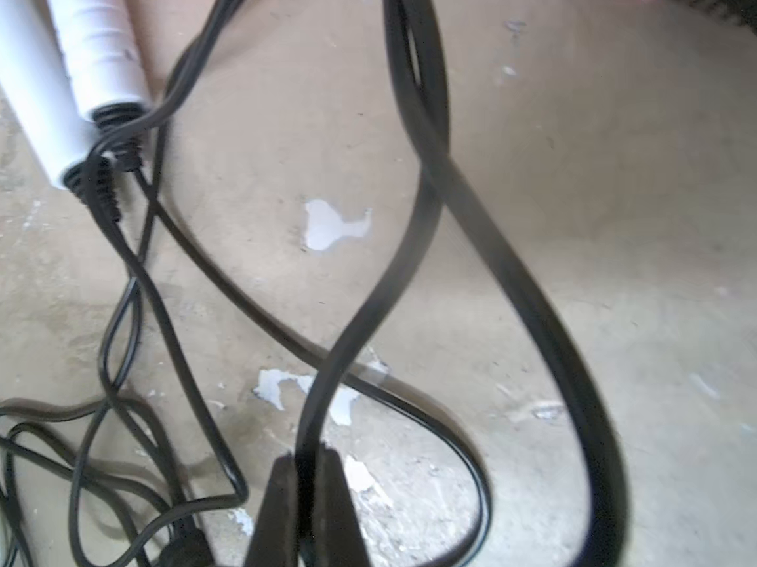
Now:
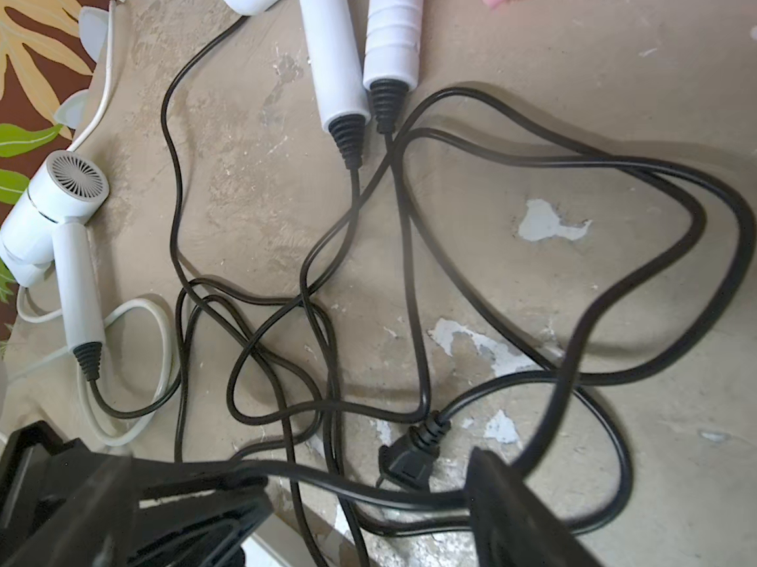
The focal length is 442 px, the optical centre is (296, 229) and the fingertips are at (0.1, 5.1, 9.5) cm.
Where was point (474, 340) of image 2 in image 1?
[300, 384]
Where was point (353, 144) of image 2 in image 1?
[105, 194]
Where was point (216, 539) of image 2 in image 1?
out of view
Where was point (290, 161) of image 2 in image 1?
[51, 231]
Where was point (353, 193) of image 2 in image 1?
[120, 252]
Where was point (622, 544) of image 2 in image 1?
[502, 560]
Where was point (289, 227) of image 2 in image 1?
[75, 312]
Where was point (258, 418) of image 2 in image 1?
[112, 565]
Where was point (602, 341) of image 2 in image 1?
[419, 344]
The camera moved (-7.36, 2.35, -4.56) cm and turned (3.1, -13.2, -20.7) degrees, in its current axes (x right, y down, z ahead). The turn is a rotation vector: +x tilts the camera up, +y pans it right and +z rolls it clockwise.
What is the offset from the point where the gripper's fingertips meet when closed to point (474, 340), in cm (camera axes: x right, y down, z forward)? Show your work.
In image 1: (300, 384)
Lens distortion: small
With the camera's turn undone = (300, 384) rotated by (-3.1, 13.2, 20.7) degrees = (340, 423)
Parallax in x = 340 - 474 = -134 px
Pixels from centre = 340 - 296 = 44 px
Depth = (focal length * move right - pixels from centre * move ahead) / parallax = (442 * (-7.36) - 44 * (-4.56)) / (-134) = (-3253.12 - (-200.64)) / (-134) = -3052.48 / (-134) = 22.8 cm
Right of the camera ≈ 9.2 cm
Down from the camera ≈ 5.3 cm
From the fingertips = (right, down, depth) - fingertips = (9.2, 5.3, 22.8) - (0.1, 5.1, 9.5) = (9.1, 0.2, 13.3) cm
If I closed now, would that point be between the fingertips? no
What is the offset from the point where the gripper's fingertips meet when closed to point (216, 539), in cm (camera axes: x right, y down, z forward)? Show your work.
In image 1: out of view, so can't triangulate
Depth ≈ 16.6 cm
Right of the camera ≈ -3.0 cm
Down from the camera ≈ 10.9 cm
From the fingertips = (right, down, depth) - fingertips = (-3.0, 10.9, 16.6) - (0.1, 5.1, 9.5) = (-3.1, 5.8, 7.1) cm
If I closed now, would that point be between the fingertips? no
